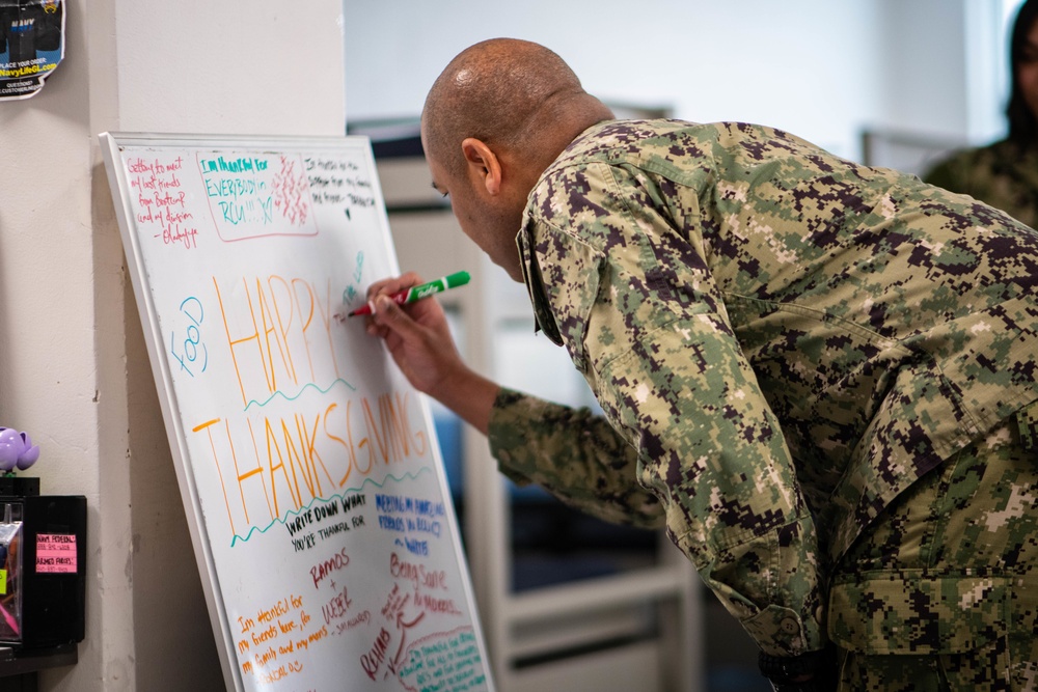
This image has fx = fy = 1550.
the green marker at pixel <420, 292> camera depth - 57 in
